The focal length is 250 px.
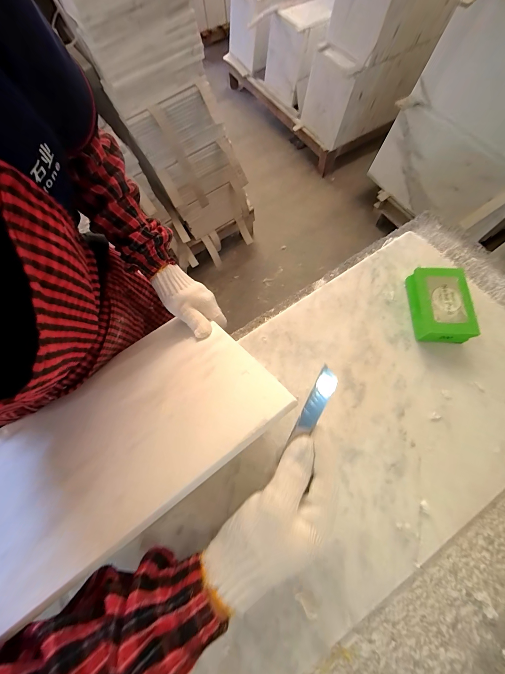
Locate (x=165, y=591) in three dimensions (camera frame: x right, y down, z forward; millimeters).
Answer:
(-64, 188, 188)

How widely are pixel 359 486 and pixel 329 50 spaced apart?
66.58 inches

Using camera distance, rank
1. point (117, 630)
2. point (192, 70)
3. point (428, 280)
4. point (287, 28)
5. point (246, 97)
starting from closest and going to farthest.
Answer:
point (117, 630), point (428, 280), point (192, 70), point (287, 28), point (246, 97)

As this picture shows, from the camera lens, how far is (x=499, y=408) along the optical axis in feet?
0.971

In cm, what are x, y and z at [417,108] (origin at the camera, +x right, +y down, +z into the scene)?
(60.1, -83.4, 92.8)

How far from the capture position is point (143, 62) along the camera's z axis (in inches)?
29.86

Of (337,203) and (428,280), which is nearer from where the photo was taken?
(428,280)

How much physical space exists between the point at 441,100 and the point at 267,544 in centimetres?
140.9

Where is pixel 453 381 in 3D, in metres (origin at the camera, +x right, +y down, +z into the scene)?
(0.246, 0.054, 0.310)

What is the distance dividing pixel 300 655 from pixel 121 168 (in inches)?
21.53

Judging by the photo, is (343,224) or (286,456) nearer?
(286,456)

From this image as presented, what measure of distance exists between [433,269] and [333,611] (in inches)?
15.45

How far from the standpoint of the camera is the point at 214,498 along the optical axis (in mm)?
282

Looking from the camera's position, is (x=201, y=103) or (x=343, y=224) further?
(x=343, y=224)

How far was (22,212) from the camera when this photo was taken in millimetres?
166

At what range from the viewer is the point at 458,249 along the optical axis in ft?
1.233

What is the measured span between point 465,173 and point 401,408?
1.078 metres

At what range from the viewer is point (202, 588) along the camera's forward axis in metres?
0.185

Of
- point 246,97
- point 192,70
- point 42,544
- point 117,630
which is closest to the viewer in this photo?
point 117,630

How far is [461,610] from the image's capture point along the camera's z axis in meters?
0.245

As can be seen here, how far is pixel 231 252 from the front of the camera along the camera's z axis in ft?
4.544

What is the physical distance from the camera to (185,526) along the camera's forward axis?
274mm

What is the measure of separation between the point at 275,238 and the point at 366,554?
1349 millimetres
